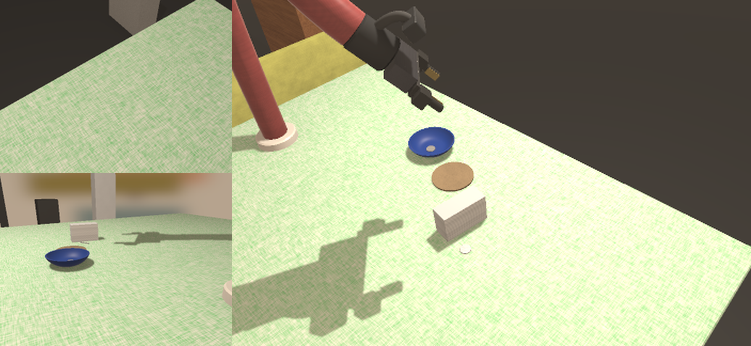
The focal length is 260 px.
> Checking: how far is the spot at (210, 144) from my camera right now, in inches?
15.1
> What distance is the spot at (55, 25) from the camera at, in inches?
70.0
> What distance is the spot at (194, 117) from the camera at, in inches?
16.1
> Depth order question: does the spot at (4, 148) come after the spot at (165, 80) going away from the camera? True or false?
False
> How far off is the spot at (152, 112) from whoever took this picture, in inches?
16.3
